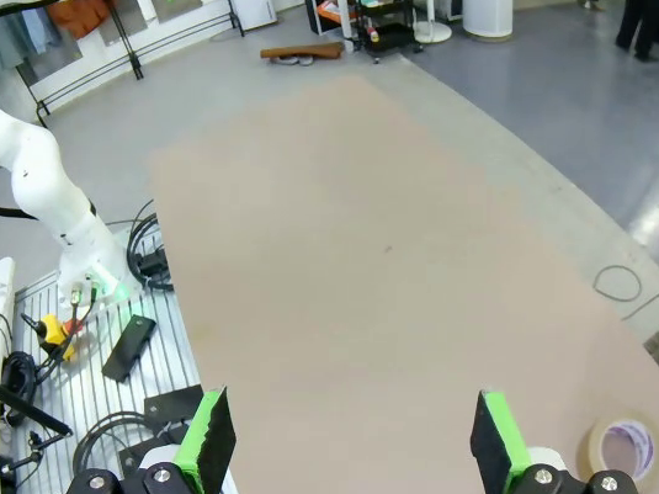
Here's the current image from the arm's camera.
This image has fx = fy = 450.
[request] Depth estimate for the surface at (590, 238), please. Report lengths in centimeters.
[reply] about 176.2 cm
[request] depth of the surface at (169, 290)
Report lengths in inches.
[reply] about 37.0 in
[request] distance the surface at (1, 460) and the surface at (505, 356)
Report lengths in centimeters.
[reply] about 94.6 cm
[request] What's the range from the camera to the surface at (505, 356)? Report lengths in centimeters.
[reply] about 57.2 cm
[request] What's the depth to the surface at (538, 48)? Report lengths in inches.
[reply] about 118.0 in
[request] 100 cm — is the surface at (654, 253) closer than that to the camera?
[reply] no
